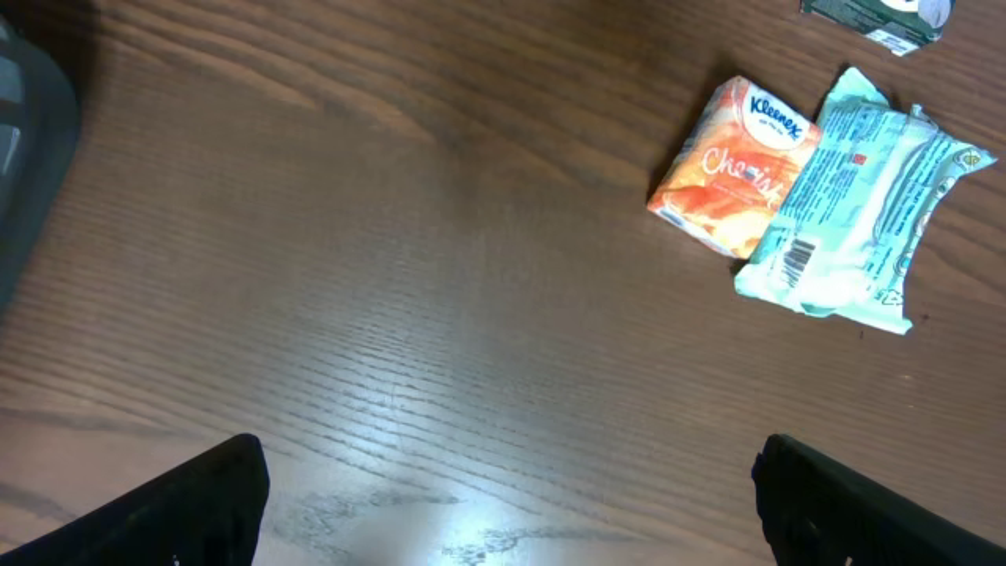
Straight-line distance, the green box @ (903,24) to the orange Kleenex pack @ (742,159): 108 millimeters.
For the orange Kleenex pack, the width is 53 millimeters.
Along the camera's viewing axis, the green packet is 248 millimeters out.
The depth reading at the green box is 248 millimeters.
